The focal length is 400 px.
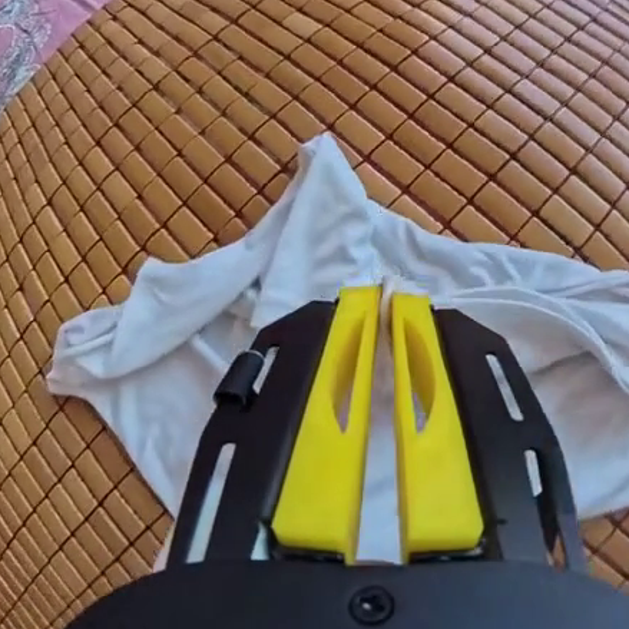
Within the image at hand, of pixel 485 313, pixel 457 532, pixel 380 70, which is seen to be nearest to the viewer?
pixel 457 532

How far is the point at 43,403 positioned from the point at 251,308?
212 mm

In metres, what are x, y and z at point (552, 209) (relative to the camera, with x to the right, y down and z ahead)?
(0.166, -0.073, 0.244)

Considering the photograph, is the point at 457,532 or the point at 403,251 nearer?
the point at 457,532

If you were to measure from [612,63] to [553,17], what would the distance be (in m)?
0.070

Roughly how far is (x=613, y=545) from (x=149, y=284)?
0.373m

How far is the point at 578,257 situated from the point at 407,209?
0.412 ft

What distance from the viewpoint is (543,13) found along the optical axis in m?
0.263

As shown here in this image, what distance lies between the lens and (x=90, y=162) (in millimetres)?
328

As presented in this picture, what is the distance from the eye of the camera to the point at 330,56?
0.294 metres

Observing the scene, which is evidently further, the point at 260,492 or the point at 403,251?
the point at 403,251

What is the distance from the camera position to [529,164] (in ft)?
0.824

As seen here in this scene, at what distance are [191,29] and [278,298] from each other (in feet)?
0.956

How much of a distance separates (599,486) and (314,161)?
0.297 metres

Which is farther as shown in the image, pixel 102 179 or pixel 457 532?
pixel 102 179

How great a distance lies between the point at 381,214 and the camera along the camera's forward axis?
0.854 feet

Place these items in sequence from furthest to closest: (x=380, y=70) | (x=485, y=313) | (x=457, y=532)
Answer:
(x=380, y=70)
(x=485, y=313)
(x=457, y=532)

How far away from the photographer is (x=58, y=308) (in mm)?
316

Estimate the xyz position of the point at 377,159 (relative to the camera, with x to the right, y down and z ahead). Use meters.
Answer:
(0.043, -0.112, 0.275)

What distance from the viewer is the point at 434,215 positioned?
0.261 metres

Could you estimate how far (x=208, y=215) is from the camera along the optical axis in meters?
0.296

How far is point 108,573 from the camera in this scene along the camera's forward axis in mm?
278

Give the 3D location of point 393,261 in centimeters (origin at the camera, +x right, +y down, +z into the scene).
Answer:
(5.2, -3.5, 26.1)
